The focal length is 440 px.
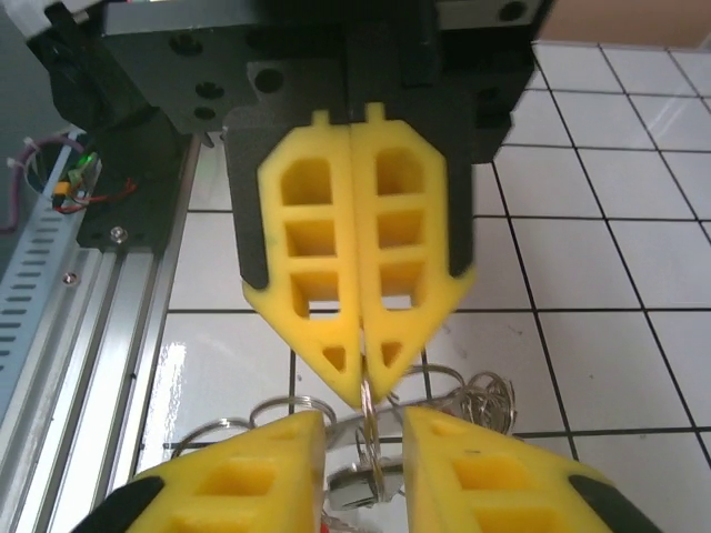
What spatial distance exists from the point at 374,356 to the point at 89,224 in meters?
0.355

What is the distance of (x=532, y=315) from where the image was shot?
36.4 centimetres

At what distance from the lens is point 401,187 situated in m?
0.102

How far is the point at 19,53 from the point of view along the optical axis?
481 millimetres

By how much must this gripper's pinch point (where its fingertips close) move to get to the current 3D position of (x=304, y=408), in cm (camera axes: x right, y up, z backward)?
(-3.7, -6.2, -21.6)

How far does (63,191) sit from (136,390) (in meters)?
0.192

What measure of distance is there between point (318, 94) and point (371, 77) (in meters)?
0.012

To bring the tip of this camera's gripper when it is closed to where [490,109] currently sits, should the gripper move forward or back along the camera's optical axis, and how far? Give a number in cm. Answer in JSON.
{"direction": "forward", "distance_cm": 3.7}

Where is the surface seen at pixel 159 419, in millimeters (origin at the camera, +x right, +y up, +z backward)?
(-134, -101, -298)

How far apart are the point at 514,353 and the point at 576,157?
0.835ft

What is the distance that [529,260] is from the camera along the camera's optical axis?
394 millimetres

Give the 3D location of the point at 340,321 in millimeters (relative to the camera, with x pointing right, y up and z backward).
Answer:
(-3, -11, -95)

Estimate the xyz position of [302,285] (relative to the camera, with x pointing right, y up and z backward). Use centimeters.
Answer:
(-1.2, -0.3, -10.0)

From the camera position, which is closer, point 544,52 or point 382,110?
point 382,110

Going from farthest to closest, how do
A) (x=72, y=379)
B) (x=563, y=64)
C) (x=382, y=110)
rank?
1. (x=563, y=64)
2. (x=72, y=379)
3. (x=382, y=110)

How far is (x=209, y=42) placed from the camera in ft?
0.309

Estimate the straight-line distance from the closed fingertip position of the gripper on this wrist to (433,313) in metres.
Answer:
0.029

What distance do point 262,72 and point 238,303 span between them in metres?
0.271

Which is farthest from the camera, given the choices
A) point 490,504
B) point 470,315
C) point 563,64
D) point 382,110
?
point 563,64

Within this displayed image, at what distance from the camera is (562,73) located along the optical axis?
0.554m

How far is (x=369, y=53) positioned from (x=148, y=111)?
313mm

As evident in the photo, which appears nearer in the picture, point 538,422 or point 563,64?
point 538,422

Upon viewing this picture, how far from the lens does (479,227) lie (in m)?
0.410

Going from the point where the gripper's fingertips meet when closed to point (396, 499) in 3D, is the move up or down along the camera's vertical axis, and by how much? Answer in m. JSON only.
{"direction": "down", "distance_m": 0.114}

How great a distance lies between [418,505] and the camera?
0.076 meters

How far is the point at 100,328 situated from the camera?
32.8 centimetres

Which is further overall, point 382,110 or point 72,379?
point 72,379
